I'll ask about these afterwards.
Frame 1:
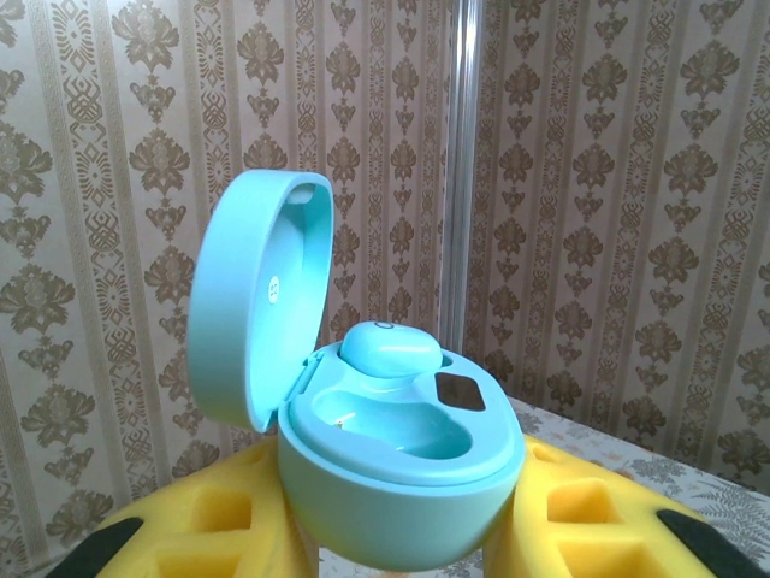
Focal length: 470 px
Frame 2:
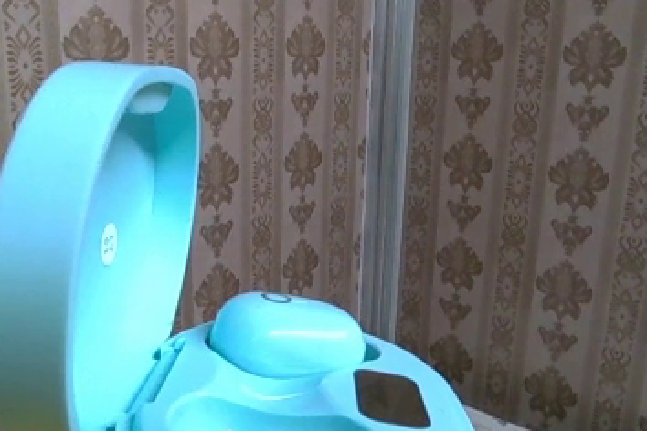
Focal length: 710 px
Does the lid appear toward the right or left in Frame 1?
Left.

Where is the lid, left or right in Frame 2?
Left.

